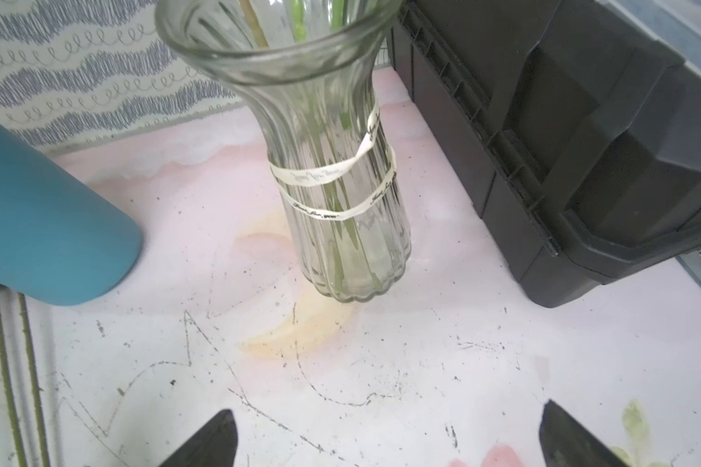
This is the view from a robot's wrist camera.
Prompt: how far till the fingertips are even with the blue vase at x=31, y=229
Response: Estimated 149 millimeters.

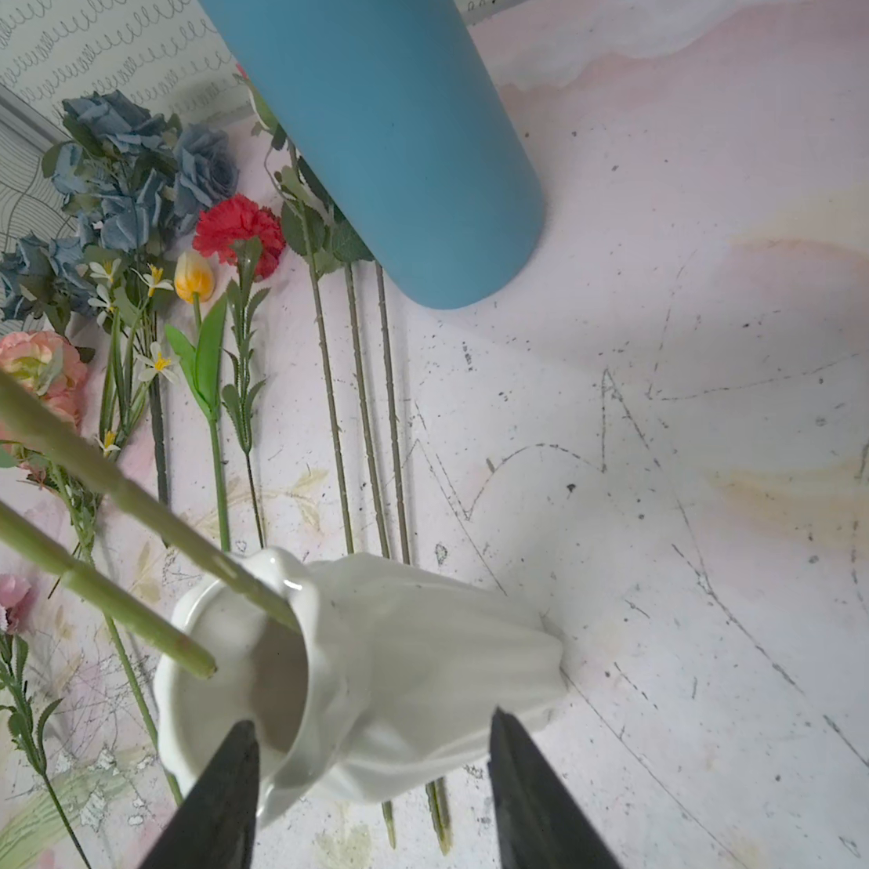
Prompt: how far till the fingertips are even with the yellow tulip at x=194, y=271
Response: Estimated 406 millimeters.

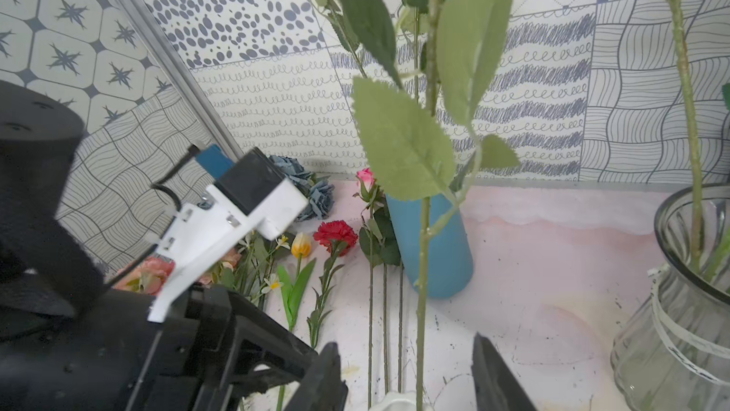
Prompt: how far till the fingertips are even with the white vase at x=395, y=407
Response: Estimated 61 millimeters.

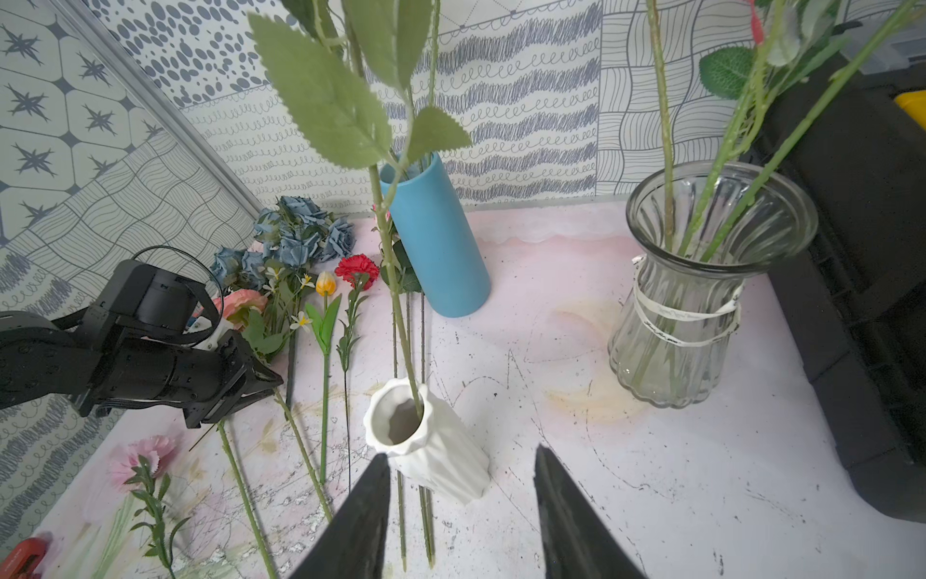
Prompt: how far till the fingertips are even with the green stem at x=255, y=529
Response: Estimated 156 millimeters.

